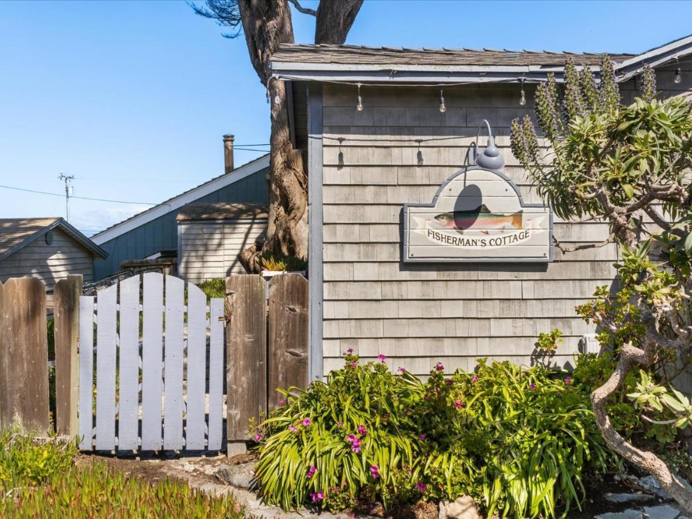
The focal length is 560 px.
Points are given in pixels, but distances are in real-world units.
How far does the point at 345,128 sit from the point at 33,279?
298 cm

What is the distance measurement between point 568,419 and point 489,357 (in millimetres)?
1258

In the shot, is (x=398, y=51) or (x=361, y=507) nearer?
(x=361, y=507)

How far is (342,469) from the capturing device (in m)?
3.91

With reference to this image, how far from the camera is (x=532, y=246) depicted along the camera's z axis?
5315 millimetres

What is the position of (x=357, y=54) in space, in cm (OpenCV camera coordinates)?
(12, -209, 566)

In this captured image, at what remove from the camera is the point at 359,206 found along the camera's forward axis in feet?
17.0

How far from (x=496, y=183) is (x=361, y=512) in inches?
124

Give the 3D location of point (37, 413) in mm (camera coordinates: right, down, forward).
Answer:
(-2536, 1265, 4512)

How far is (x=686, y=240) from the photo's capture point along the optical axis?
102 inches

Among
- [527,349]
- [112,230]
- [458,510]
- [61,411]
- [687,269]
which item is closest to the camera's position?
[687,269]

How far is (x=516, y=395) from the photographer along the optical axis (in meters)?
4.40

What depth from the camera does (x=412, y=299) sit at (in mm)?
5233

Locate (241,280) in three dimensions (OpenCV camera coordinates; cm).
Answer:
(-87, 18, 464)

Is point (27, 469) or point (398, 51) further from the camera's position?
point (398, 51)

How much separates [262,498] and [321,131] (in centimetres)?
316

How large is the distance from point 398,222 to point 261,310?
1.53 metres

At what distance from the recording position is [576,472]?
384 centimetres

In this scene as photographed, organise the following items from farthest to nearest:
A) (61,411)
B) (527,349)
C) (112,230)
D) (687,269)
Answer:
1. (112,230)
2. (527,349)
3. (61,411)
4. (687,269)

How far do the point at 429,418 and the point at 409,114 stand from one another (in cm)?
278

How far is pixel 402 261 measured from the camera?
17.1 feet

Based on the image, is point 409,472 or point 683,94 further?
point 683,94

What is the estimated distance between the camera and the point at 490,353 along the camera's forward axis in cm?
530
